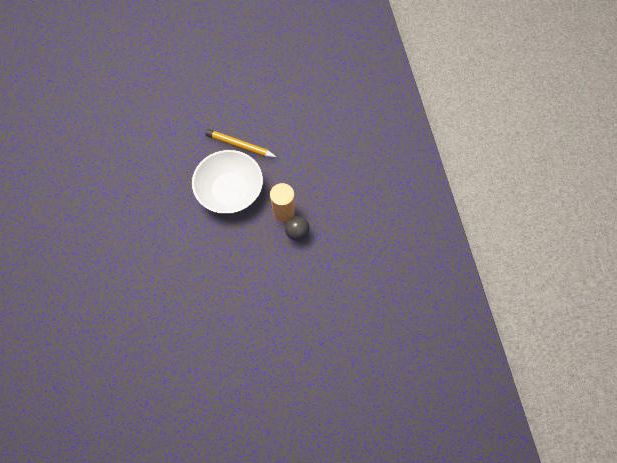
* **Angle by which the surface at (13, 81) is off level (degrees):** 0 deg
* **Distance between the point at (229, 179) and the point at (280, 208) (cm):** 13 cm
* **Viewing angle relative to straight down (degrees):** 21 deg
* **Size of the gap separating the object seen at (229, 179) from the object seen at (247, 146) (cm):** 3 cm
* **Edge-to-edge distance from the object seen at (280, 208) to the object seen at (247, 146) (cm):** 8 cm
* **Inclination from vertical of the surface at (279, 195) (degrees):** 90 deg
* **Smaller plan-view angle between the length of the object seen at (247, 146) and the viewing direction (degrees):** 70 deg
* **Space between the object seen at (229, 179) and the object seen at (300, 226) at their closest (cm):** 6 cm
